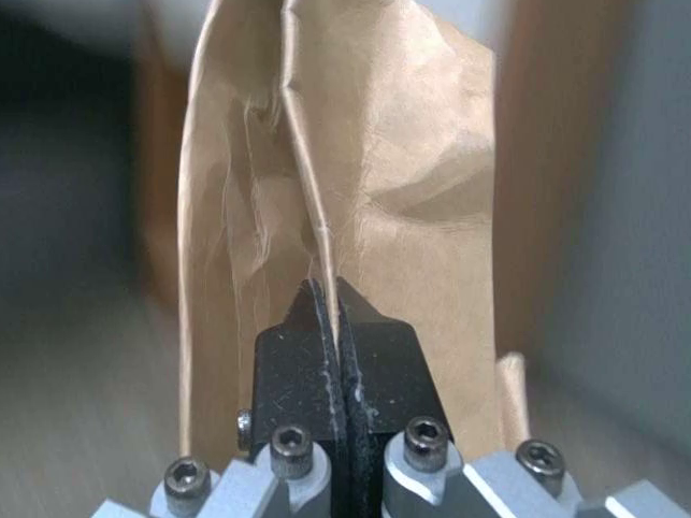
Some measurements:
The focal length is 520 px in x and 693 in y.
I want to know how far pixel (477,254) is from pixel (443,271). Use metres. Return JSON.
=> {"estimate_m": 0.013}
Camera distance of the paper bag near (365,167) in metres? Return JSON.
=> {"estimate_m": 0.173}
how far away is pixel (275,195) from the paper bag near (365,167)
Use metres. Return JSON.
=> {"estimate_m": 0.030}
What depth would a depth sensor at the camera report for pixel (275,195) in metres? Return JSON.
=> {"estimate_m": 0.171}
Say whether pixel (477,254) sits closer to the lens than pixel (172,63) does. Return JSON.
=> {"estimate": true}
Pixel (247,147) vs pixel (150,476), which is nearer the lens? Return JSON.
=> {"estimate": "pixel (247,147)"}
